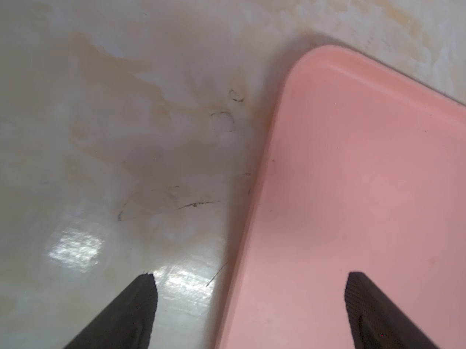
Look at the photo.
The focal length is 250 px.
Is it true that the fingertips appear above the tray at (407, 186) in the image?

no

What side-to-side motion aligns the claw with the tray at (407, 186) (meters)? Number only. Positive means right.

0.115

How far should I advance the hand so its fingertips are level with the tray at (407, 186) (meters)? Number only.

0.084

